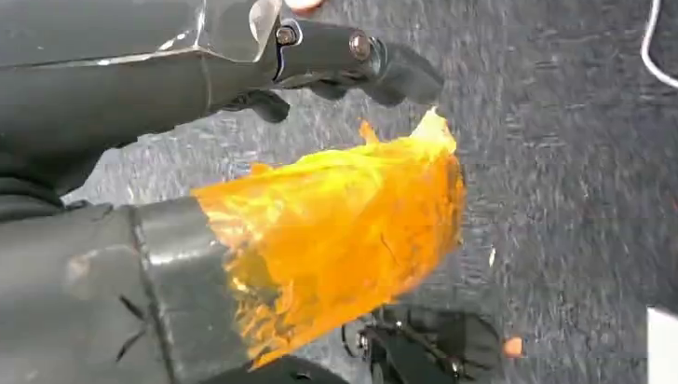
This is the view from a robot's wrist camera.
the depth at the spot at (x=606, y=116)? No need to be exact.

58 centimeters.

Say the depth of the spot at (x=586, y=254). No need to be exact.

57 centimeters.

Need to know the nearer one: the spot at (x=346, y=364) or the spot at (x=593, y=226).

The spot at (x=593, y=226).

Estimate the distance that separates the spot at (x=346, y=364) and the spot at (x=586, y=254). No need to be exact.

43 centimeters.

How far is the spot at (x=574, y=261) from me, looking through this camera? No need to be exact.

57 centimeters.

Checking: how far is the spot at (x=667, y=89) from my camera right now? No need to be exact.

55 centimeters.

